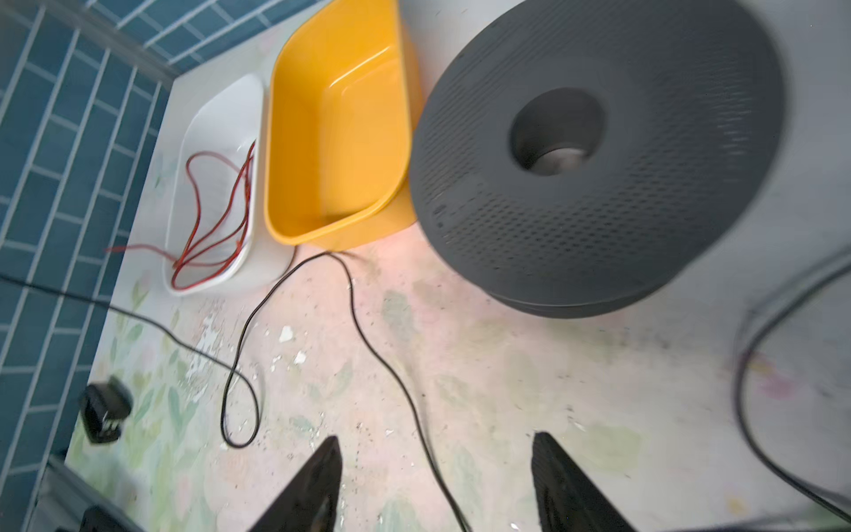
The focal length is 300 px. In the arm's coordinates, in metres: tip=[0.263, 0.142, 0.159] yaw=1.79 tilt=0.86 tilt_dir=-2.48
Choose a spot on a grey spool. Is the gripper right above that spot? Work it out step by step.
Grey spool: at (601, 126)
Where the gripper would land: (519, 405)
Offset right in the image ≈ 0.073 m
Offset up in the image ≈ 0.153 m
Image right, in the arm's axes = (cos(yaw), sin(yaw)) = (cos(1.79), sin(1.79)) = (-0.217, 0.976)
Image up, in the arm's axes = (-sin(yaw), cos(yaw)) = (-0.976, -0.217)
Move = offset right × image right + offset up × image up = 0.073 × (-0.217, 0.976) + 0.153 × (-0.976, -0.217) = (-0.165, 0.038) m
New position = tip + move = (0.263, 0.142) + (-0.165, 0.038) = (0.098, 0.180) m
Distance to move = √((-0.165)² + 0.038²) = 0.169 m
Lined up (within 0.02 m)? 0.169 ≥ 0.02, so no
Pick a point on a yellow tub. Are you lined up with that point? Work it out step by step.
Yellow tub: at (347, 96)
Where the gripper would land: (519, 405)
Offset right in the image ≈ -0.176 m
Offset up in the image ≈ 0.330 m
Image right, in the arm's axes = (cos(yaw), sin(yaw)) = (cos(1.79), sin(1.79)) = (-0.217, 0.976)
Image up, in the arm's axes = (-sin(yaw), cos(yaw)) = (-0.976, -0.217)
Move = offset right × image right + offset up × image up = -0.176 × (-0.217, 0.976) + 0.330 × (-0.976, -0.217) = (-0.284, -0.243) m
New position = tip + move = (0.263, 0.142) + (-0.284, -0.243) = (-0.021, -0.101) m
Distance to move = √((-0.284)² + (-0.243)²) = 0.374 m
Lined up (within 0.02 m)? 0.374 ≥ 0.02, so no
